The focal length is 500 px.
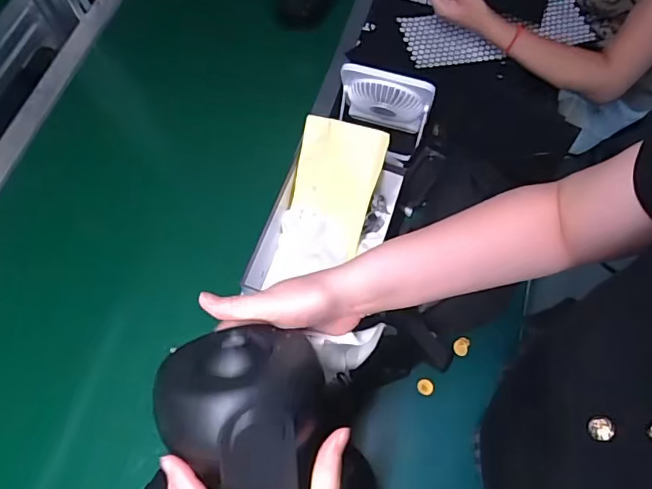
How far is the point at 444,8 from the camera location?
76.0 centimetres

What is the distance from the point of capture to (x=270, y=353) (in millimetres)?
346

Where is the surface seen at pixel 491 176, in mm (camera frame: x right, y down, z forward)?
(252, -103, 754)

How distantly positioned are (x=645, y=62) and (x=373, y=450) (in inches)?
27.33

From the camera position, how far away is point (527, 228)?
39.8cm

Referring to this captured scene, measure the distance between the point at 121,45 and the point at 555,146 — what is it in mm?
812

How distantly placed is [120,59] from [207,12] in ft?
0.64

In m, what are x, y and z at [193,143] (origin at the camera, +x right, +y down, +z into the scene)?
(-0.303, -0.231, 1.172)

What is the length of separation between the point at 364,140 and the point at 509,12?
40.0 centimetres

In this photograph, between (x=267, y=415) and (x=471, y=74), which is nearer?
(x=267, y=415)

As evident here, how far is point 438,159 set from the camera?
2.448 feet

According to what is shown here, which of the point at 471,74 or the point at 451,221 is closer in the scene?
the point at 451,221

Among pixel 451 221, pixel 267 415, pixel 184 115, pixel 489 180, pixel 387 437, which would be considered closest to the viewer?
pixel 267 415

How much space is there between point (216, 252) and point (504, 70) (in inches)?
28.74

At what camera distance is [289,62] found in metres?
1.13

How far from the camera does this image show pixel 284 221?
704 millimetres

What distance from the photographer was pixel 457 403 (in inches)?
25.16

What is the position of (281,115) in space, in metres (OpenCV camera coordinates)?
(-0.103, -0.297, 1.172)

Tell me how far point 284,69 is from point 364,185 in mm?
586

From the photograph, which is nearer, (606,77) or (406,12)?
(606,77)

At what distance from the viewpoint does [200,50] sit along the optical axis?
1.08 m

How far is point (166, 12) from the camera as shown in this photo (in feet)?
3.27

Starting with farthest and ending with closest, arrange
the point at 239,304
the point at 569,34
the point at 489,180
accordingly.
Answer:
1. the point at 569,34
2. the point at 489,180
3. the point at 239,304
